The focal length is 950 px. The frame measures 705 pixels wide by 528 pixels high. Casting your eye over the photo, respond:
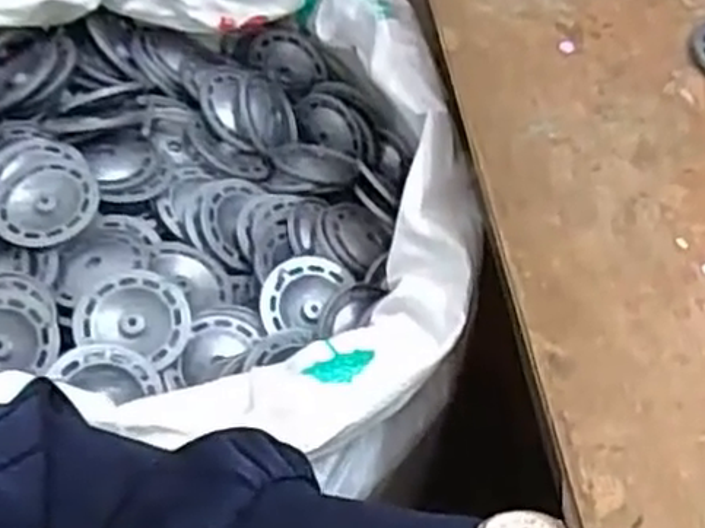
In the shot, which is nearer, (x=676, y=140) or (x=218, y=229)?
(x=676, y=140)

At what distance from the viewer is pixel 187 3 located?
2.073 ft

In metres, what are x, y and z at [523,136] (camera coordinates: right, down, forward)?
(0.080, -0.059, 0.443)

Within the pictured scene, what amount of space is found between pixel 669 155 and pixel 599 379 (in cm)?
14.1

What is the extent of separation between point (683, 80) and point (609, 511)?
252 millimetres

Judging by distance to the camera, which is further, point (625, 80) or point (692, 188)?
point (625, 80)

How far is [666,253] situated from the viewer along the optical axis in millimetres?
400

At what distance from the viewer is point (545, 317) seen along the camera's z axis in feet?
1.223

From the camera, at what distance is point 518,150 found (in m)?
0.436

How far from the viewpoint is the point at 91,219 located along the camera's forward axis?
55.4 cm

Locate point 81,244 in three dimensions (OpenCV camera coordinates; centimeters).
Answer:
(-14.7, -0.9, 54.5)

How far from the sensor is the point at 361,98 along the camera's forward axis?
64.7 centimetres

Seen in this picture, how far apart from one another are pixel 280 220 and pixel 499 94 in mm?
173

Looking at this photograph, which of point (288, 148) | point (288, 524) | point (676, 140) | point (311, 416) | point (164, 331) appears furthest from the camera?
point (288, 148)

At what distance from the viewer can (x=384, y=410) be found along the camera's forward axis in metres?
0.416

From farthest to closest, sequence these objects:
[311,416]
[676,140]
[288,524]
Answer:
[676,140] > [311,416] > [288,524]

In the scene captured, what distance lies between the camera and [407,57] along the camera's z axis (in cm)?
54.8

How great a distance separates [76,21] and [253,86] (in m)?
0.114

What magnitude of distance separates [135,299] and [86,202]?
7.2 centimetres

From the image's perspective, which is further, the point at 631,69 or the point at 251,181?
the point at 251,181

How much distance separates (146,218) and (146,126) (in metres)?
0.064

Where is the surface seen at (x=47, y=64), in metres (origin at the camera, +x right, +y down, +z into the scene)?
(-0.183, -0.119, 0.620)

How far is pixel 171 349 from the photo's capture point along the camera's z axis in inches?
19.92
